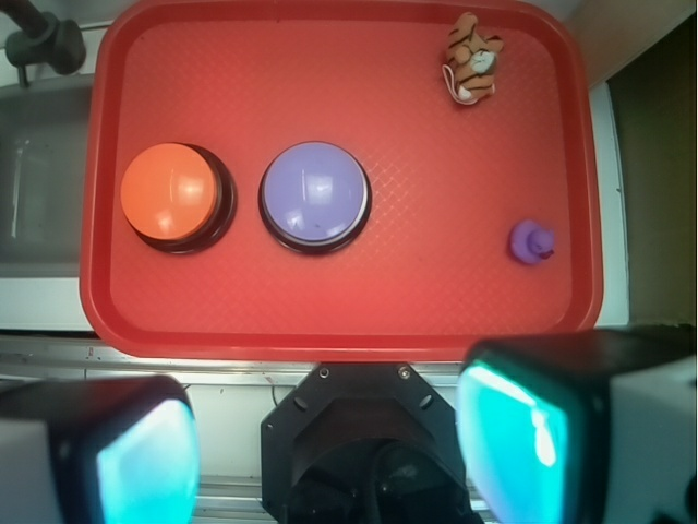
Q1. What gripper opening do I need for the lavender-blue button at (313, 193)?
A1. About 80 mm.

Q2. How far apart are the orange button at (169, 193) and the lavender-blue button at (313, 193) in real space, point to point?
A2. About 102 mm.

Q3. i need the depth for the red tray at (326, 317)
A3. About 285 mm.

